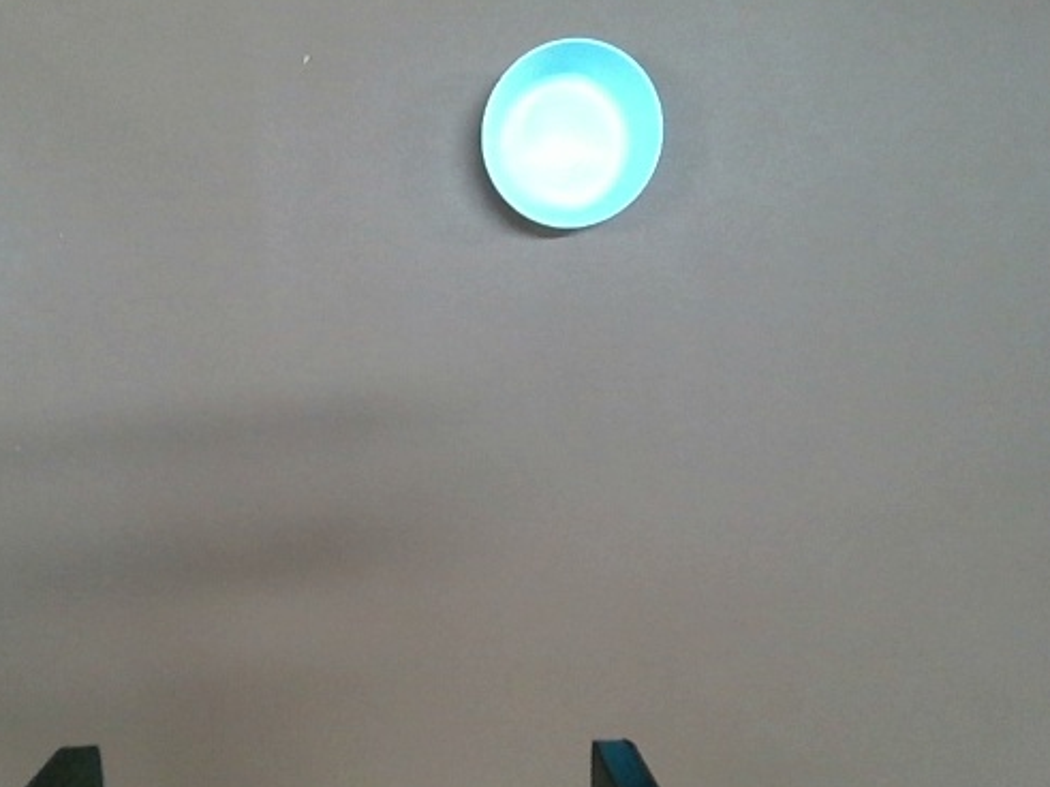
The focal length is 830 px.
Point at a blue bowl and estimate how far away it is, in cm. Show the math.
Position in the image: (576, 114)
Edge pixels: (572, 39), (572, 227)
Size in pixels = 227 - 39 = 188 px
Actual size ~ 12.2 cm
Depth = focal length * actual size / size in pixels = 830 * 12.2 / 188 = 53.9 cm
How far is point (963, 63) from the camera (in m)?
0.559
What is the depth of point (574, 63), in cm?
56.1
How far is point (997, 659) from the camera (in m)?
0.649
